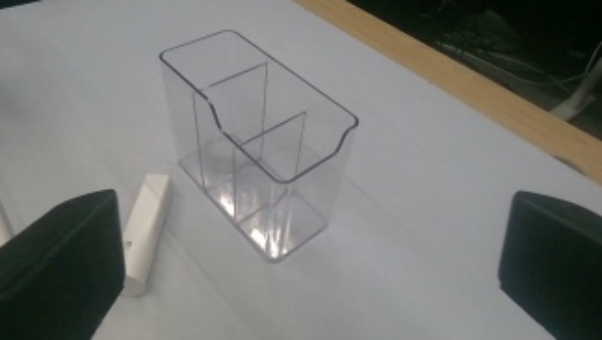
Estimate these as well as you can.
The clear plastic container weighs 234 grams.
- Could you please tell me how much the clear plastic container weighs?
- 234 grams
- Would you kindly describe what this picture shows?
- A clear plastic container with dividers stands on a pale table next to a long white object, with two dark gripper fingers at the sides of the view.
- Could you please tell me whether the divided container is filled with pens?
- No, the divided container is empty.
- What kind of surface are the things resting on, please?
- They are resting on a pale, whitish tabletop with a wood-coloured edge.
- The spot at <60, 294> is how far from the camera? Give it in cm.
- ~6.1 centimetres
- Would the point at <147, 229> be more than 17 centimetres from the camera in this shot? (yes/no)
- Yes
